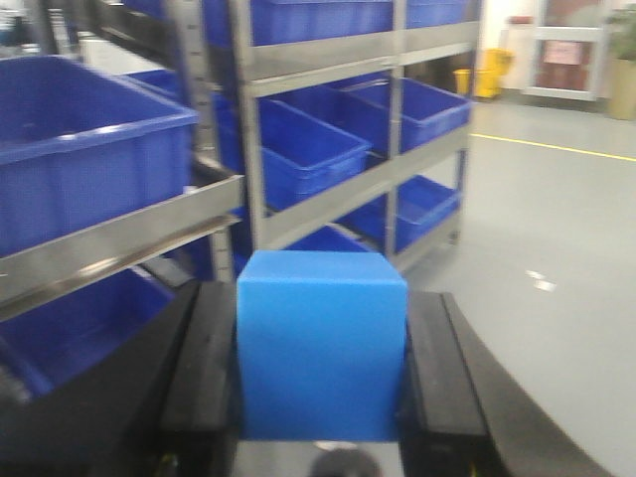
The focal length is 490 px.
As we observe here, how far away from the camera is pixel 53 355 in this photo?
1170 mm

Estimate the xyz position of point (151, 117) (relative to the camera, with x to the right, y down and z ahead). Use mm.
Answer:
(-263, -167, 837)

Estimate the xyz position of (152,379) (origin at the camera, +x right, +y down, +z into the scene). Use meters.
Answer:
(-0.024, 0.025, 0.076)

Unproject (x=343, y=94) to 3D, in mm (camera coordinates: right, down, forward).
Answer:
(138, -458, 1862)

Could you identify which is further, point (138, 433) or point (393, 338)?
point (393, 338)

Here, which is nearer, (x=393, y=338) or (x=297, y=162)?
(x=393, y=338)

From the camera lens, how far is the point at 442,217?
208.2 cm

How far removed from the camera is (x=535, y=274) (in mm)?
2062

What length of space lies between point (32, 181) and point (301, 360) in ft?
2.15

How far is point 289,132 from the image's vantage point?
1.68 meters

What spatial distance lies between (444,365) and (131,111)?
0.86 m

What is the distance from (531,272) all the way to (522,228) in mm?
432

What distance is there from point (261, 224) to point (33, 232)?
61.4cm

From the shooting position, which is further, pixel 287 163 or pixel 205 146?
pixel 287 163

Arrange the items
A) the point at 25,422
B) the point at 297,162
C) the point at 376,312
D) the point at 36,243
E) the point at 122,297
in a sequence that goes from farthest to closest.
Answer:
the point at 297,162, the point at 122,297, the point at 36,243, the point at 376,312, the point at 25,422

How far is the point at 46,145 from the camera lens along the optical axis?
62.9 centimetres

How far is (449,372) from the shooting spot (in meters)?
0.09

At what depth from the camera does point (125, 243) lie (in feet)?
2.52

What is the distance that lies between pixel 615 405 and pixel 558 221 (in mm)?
1263

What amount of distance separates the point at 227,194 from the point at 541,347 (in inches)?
50.68

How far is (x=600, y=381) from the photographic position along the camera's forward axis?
150.7 centimetres

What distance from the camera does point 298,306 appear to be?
95mm

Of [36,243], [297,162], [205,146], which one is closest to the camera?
[36,243]
